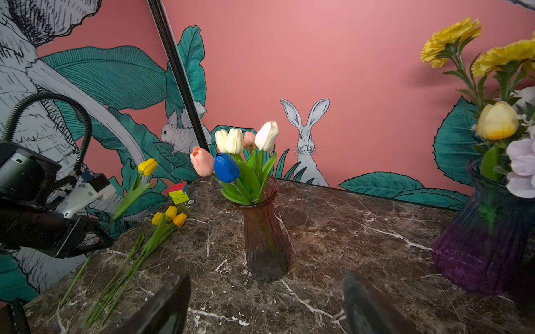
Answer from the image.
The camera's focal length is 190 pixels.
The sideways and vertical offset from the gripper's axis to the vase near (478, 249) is 35.6 centimeters right and 16.1 centimeters down.
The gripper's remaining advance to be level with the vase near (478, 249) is 16.6 centimeters.
